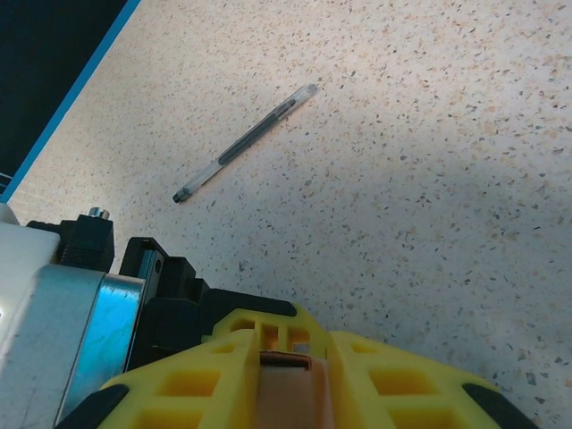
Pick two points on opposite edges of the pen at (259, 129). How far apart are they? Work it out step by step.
True span ~ 14.7 cm
Edge pixels: (173, 200), (314, 85)
Apparent span = sqrt((314 - 173)**2 + (200 - 85)**2) = 182 px
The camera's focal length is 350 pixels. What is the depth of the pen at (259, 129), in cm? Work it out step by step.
Distance from the camera = focal length * true span / apparent span = 350 * 14.7 / 182 = 28.3 cm
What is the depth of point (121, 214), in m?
0.347
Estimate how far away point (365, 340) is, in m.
0.083
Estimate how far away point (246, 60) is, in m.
0.316
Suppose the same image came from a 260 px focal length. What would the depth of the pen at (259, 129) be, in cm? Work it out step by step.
Distance from the camera = focal length * true span / apparent span = 260 * 14.7 / 182 = 21.0 cm
